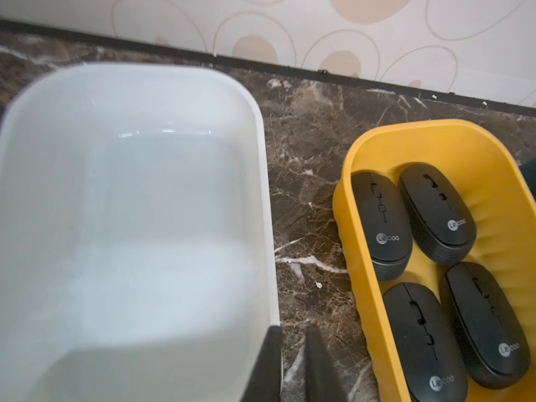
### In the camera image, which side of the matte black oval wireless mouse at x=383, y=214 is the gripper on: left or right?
left

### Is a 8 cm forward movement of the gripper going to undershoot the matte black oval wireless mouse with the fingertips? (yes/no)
yes

